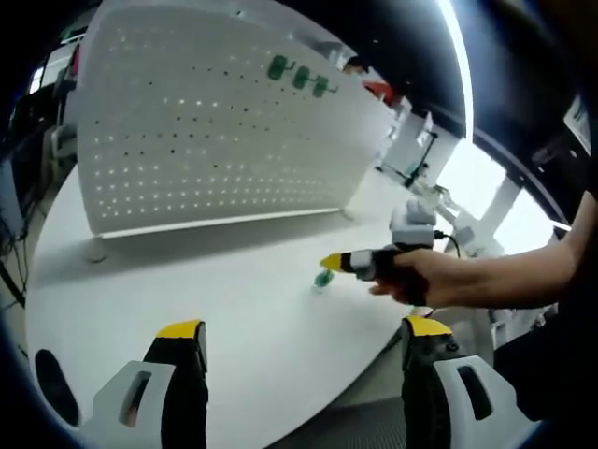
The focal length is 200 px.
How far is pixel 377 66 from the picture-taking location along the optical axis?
2.86 meters

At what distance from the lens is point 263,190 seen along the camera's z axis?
408 millimetres

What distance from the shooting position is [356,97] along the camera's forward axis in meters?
0.37

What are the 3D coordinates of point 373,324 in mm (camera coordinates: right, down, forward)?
(135, 180, 330)

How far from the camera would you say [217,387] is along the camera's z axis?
0.530 feet

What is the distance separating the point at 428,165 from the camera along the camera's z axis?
4.30 meters

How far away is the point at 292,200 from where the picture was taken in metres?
0.49

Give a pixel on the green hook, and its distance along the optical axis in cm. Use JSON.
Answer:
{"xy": [323, 278], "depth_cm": 33.3}

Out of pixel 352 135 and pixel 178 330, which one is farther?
pixel 352 135

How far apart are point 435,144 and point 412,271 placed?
5.71 meters

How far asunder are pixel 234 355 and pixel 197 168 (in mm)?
284

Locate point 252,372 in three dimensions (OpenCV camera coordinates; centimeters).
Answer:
(-6.2, 18.0, 19.6)

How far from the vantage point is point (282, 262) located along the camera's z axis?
378 millimetres

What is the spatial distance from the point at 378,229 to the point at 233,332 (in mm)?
601

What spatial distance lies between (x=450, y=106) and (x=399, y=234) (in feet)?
16.39

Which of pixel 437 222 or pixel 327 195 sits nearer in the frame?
pixel 327 195

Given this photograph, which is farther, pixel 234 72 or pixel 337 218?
pixel 337 218

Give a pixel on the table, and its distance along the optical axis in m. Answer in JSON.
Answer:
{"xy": [243, 309], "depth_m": 0.267}

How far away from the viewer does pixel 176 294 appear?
23.4cm
